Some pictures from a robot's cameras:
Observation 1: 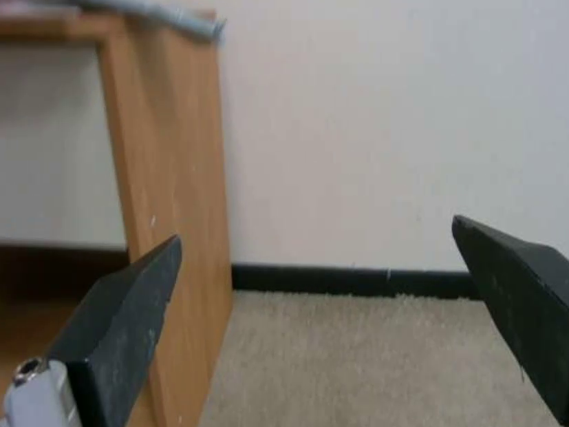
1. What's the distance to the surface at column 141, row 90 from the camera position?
0.346 m
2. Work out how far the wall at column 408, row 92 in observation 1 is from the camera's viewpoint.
0.647 m
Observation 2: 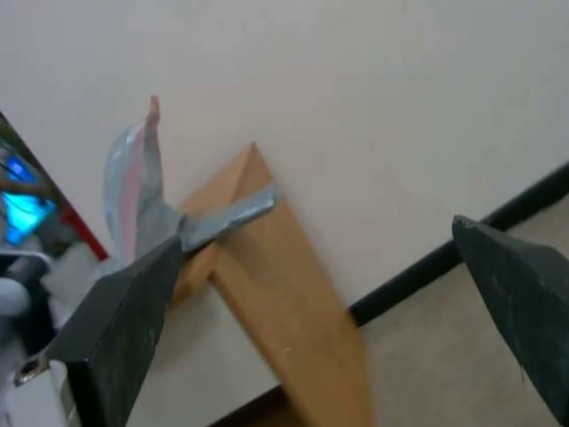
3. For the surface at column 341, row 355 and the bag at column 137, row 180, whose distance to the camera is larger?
the surface at column 341, row 355
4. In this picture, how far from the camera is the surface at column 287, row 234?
0.663 m
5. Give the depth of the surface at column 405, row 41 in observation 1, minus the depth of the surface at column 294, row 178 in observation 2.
-0.136 m
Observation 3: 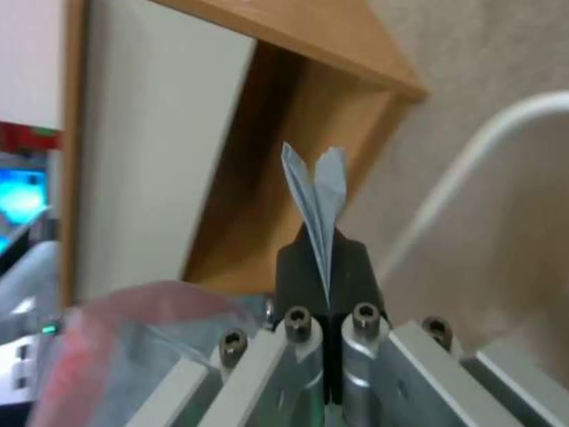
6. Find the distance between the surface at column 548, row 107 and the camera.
0.383 m
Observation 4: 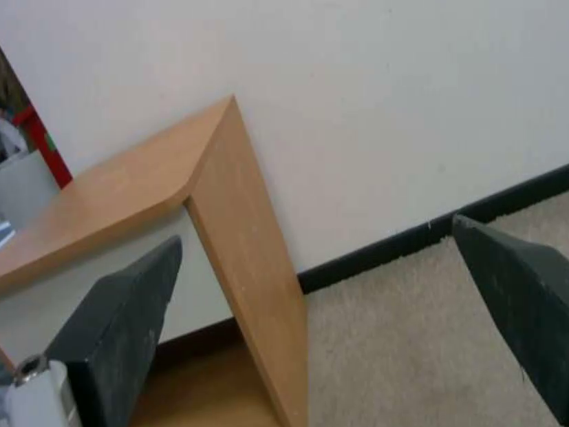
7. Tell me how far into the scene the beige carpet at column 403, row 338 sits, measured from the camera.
0.743 m
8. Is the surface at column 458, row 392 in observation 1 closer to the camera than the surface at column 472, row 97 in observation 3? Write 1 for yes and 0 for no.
0
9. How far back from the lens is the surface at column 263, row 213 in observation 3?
0.764 m
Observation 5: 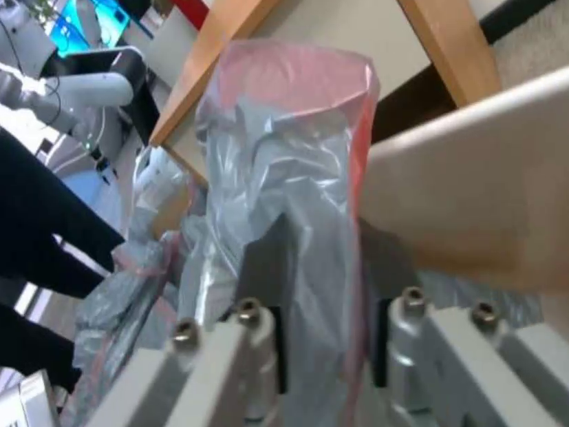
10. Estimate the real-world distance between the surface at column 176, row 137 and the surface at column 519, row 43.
0.690 m
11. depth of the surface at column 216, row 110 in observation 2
0.696 m
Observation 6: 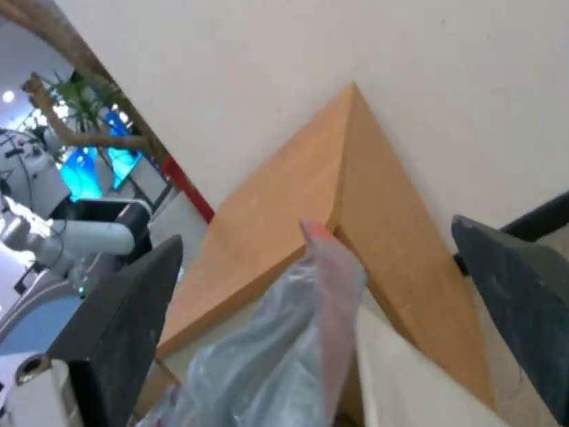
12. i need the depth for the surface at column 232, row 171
0.794 m
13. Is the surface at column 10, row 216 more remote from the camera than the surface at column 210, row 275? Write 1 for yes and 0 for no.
1
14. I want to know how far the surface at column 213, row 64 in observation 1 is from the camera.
0.592 m
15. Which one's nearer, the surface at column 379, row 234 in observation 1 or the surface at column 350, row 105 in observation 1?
the surface at column 350, row 105 in observation 1
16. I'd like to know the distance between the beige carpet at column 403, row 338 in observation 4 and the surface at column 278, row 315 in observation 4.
0.292 m
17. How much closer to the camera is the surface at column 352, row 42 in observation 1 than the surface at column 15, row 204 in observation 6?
1.110 m
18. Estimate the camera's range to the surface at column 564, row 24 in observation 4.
0.698 m
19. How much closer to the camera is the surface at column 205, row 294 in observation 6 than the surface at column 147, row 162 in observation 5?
1.443 m
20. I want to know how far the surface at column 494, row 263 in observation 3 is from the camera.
0.428 m
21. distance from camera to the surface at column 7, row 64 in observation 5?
1.620 m
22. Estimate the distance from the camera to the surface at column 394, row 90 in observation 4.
0.746 m
